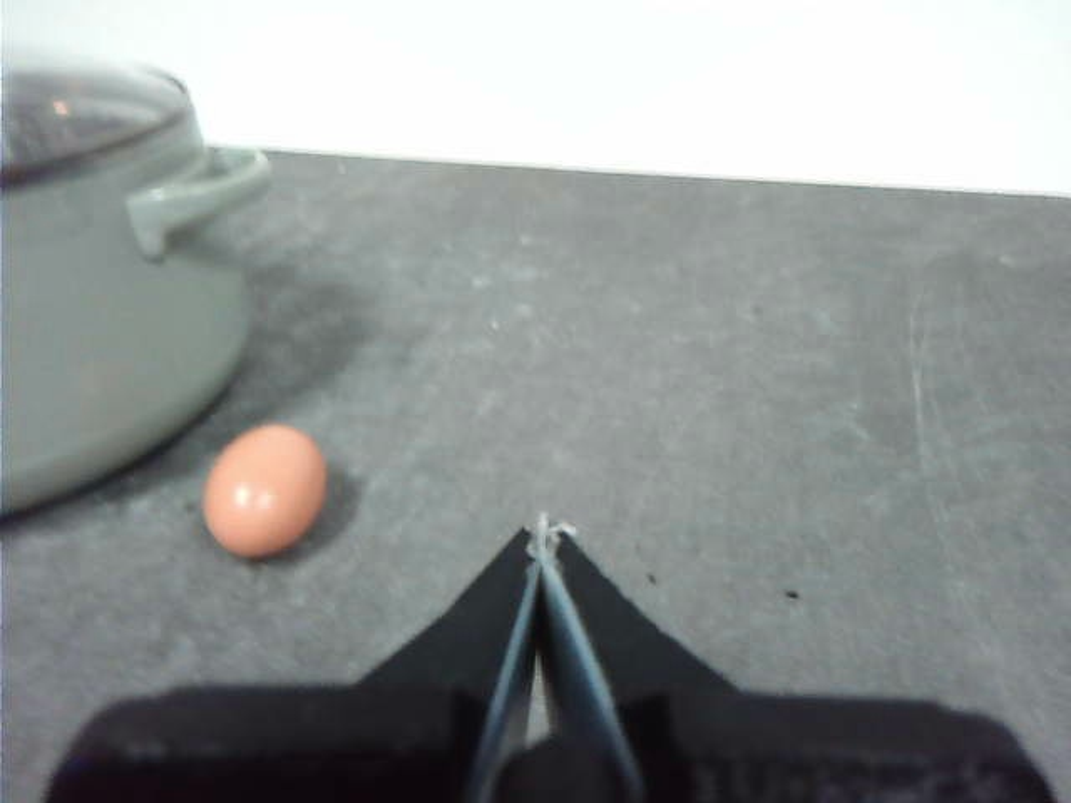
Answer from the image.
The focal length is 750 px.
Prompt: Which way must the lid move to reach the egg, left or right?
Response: right

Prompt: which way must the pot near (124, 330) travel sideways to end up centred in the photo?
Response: right

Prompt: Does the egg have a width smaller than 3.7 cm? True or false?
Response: false

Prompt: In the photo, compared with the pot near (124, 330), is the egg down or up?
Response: down

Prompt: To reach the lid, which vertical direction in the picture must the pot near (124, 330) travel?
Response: up

